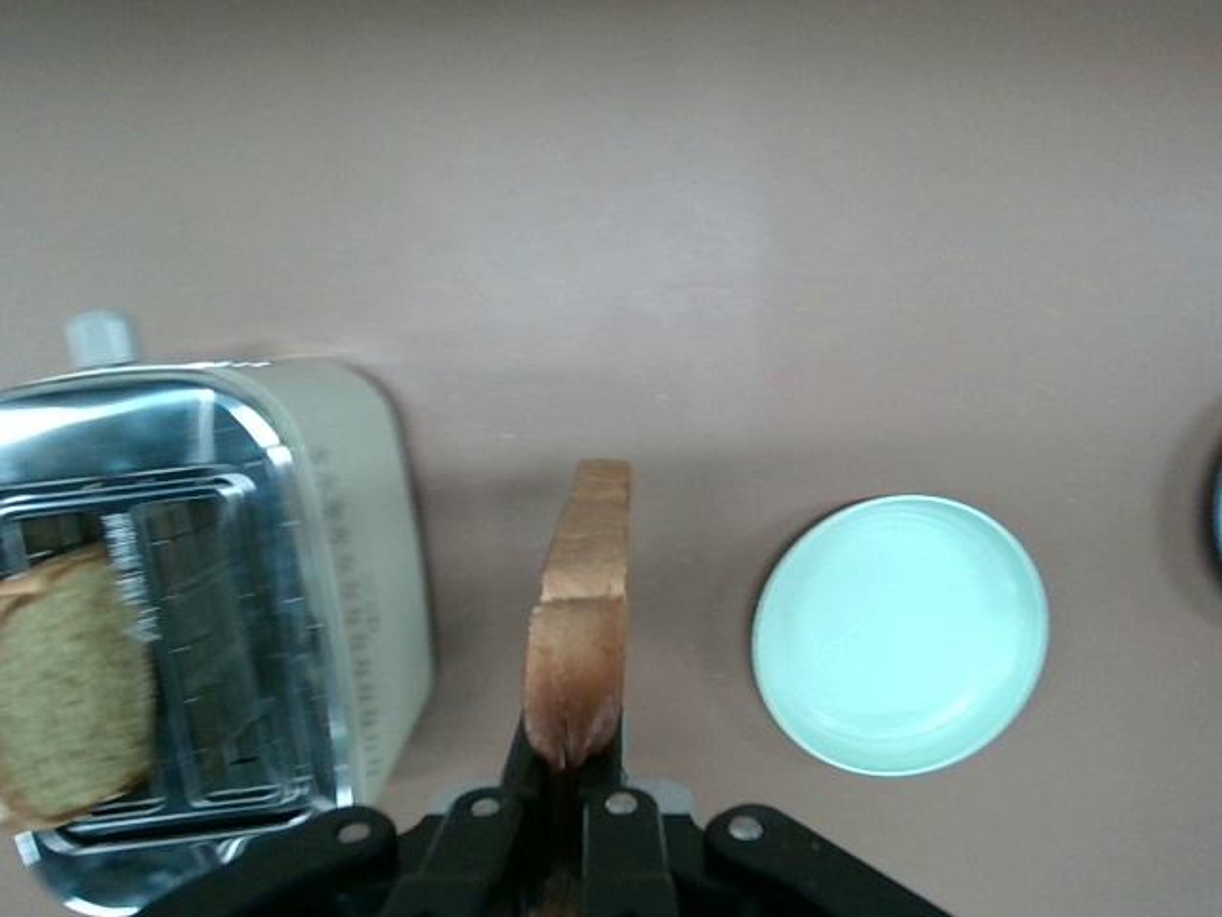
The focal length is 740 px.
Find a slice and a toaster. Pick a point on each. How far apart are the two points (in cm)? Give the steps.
Slice: at (79, 688), depth ≈ 31.5 cm
Toaster: at (243, 491), depth ≈ 31.0 cm
Offset across the image ≈ 11.2 cm
Depth offset = 31.5 - 31.0 = 0.5 cm
Distance = √(offset across the image² + depth offset²) = √(11.2² + 0.5²) = 11.2 cm
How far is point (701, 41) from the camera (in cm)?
46.1
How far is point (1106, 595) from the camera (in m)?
0.517
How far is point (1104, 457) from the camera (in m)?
0.503
